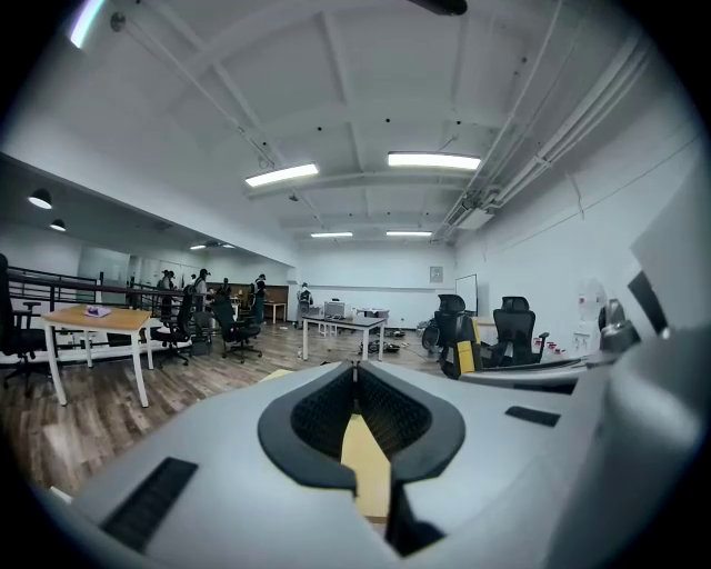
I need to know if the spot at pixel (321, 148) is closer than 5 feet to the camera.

Nope.

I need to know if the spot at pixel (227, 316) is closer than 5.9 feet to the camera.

Nope.

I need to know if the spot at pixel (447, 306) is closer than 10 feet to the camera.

Yep.

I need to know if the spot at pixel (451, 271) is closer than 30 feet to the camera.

Yep.

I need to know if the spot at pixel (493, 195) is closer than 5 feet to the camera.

Nope.

